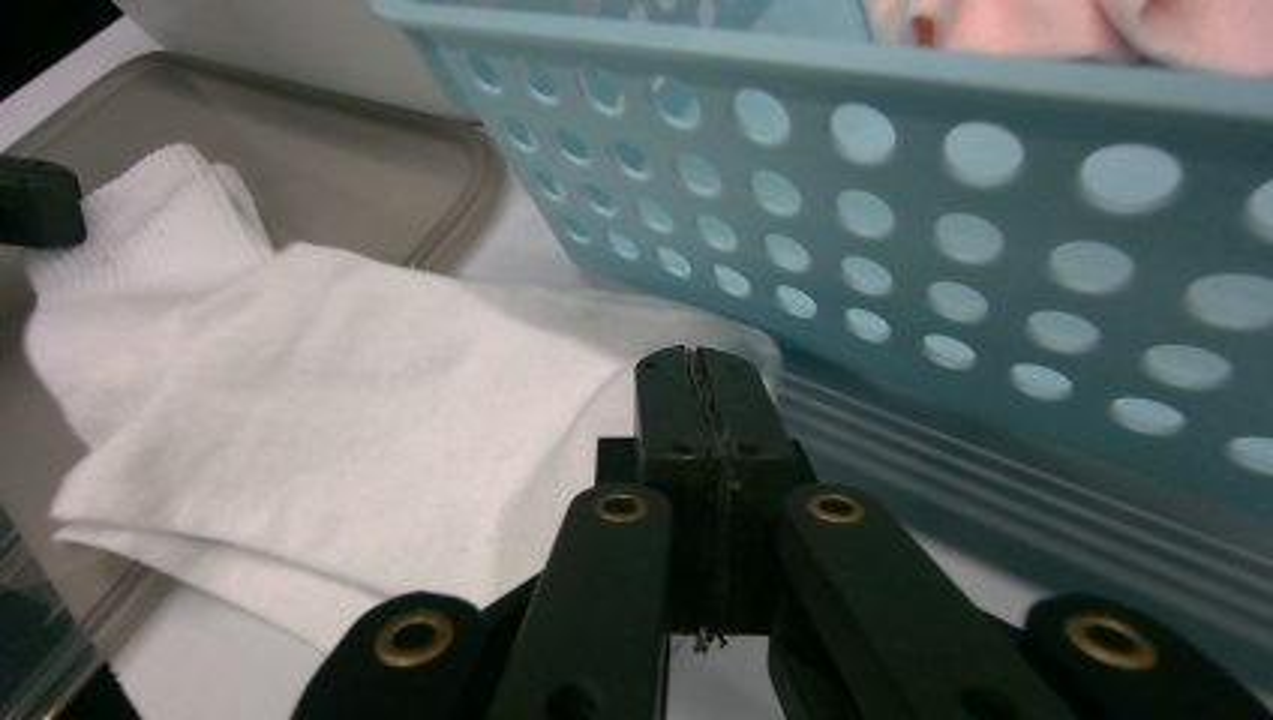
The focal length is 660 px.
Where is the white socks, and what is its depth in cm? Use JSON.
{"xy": [328, 406], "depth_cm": 17.2}
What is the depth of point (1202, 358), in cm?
8.5
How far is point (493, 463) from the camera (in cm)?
14.9
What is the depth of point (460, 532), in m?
0.137
